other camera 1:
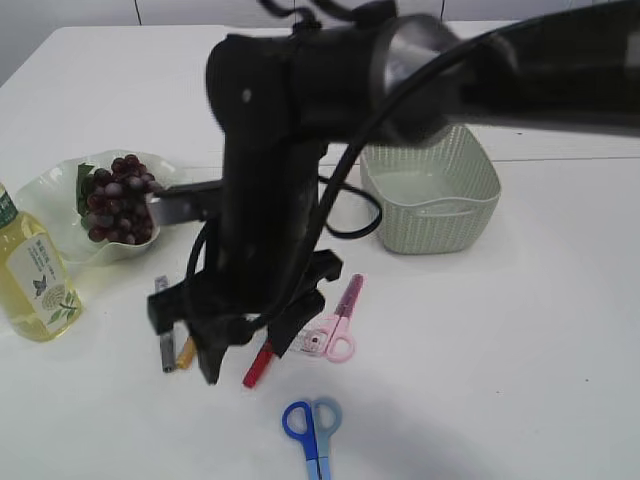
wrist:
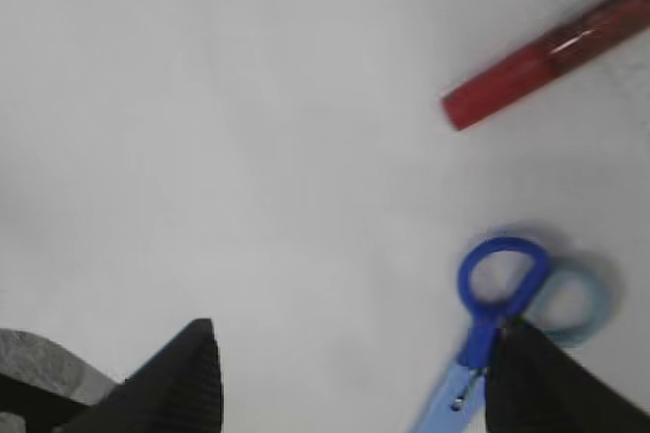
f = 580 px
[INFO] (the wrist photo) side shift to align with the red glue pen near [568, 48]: right by 6.4 centimeters
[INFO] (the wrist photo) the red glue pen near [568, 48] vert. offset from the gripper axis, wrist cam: up by 4.6 centimeters
